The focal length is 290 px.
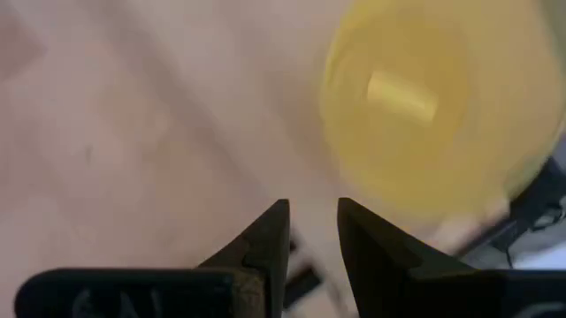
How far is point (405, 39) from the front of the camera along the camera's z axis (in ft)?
0.997

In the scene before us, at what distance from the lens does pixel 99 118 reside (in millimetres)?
281

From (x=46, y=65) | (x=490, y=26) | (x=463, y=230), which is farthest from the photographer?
(x=463, y=230)

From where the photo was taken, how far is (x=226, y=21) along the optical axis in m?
0.281

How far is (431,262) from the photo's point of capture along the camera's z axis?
0.195 ft

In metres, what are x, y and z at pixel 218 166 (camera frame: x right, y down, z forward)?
(-0.070, 0.005, 0.308)

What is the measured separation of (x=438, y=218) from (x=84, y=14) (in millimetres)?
441

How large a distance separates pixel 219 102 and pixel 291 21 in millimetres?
110

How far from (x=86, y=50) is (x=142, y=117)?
78 mm

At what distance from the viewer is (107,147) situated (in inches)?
11.32

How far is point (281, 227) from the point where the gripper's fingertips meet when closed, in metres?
0.032

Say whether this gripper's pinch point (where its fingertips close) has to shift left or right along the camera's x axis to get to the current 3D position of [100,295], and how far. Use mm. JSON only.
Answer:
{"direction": "left", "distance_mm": 34}

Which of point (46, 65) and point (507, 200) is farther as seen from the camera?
point (507, 200)

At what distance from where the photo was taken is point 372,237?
7.3cm

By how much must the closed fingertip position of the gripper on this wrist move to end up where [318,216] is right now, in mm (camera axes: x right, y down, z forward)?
(29, 45, 220)

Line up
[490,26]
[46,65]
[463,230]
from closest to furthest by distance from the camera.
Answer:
[46,65]
[490,26]
[463,230]

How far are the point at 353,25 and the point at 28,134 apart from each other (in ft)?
1.122

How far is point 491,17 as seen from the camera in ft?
1.027

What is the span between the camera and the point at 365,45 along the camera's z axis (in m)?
0.302

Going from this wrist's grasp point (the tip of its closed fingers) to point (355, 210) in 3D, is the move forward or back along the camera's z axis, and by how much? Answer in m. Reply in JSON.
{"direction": "back", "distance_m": 0.018}

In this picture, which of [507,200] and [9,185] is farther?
[507,200]

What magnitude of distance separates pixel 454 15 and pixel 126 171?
38.6 cm

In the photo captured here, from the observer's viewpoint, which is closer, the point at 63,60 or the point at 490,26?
the point at 63,60

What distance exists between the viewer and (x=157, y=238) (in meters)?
0.313

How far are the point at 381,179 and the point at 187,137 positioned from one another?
0.222 metres

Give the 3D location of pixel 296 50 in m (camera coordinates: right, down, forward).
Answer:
(0.013, -0.115, 0.296)

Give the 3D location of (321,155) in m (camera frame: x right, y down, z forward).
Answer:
(0.042, -0.007, 0.323)
